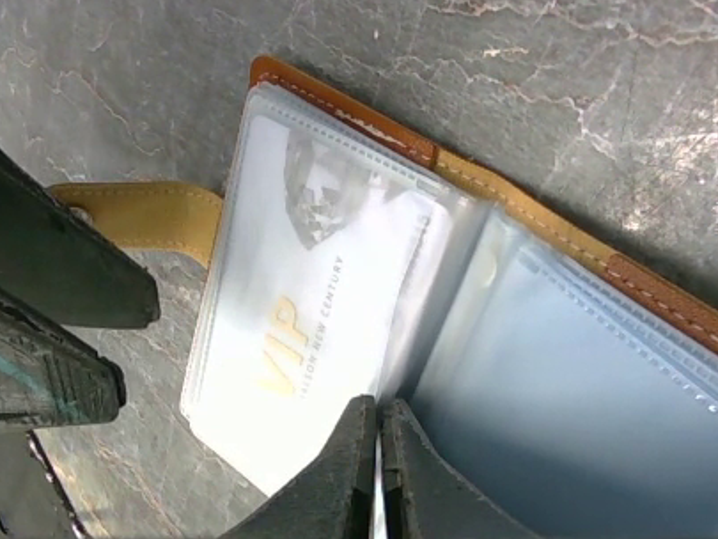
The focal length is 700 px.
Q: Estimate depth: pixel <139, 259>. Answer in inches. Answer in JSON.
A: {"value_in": 8.9}
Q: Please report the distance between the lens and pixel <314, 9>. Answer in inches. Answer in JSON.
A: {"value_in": 6.4}
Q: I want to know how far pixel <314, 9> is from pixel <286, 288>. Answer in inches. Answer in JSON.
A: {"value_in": 2.5}
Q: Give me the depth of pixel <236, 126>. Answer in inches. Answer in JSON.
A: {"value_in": 7.3}
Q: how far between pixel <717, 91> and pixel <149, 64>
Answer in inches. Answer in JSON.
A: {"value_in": 6.3}
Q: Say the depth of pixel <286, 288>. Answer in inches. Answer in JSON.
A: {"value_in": 6.3}
